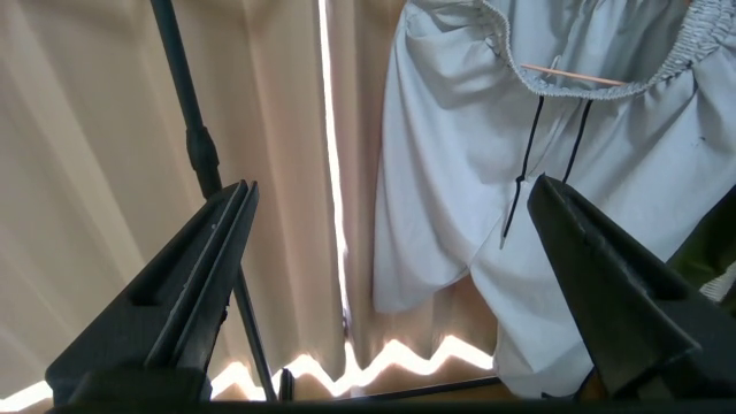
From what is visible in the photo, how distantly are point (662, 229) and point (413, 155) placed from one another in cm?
35.3

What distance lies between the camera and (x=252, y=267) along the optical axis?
88.5 cm

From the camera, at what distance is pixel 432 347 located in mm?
1123

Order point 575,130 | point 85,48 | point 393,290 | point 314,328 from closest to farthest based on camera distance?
point 575,130
point 85,48
point 393,290
point 314,328

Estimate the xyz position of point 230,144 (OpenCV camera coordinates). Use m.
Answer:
(-0.241, -0.116, 0.699)

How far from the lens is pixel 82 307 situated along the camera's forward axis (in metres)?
0.92

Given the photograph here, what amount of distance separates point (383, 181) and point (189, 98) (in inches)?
14.87

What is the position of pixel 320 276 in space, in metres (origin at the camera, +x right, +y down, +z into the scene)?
(-0.100, 0.167, 0.911)

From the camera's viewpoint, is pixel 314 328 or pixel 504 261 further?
pixel 314 328

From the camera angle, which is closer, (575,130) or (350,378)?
(575,130)

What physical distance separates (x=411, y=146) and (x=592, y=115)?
10.84 inches

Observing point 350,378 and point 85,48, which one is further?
point 350,378

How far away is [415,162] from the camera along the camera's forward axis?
645 millimetres

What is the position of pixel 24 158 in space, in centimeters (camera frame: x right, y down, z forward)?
(-61.8, -9.0, 69.6)

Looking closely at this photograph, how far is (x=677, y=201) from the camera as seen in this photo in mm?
401

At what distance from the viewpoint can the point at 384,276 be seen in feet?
2.90

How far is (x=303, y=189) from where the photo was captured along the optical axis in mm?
772

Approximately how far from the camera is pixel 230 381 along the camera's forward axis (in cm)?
116.4

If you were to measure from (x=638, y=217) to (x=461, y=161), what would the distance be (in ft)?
0.84

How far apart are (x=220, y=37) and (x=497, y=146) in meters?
0.46

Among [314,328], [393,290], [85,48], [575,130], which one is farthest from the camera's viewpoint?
[314,328]

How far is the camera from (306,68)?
1.998 feet

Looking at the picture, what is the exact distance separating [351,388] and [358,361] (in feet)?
0.26
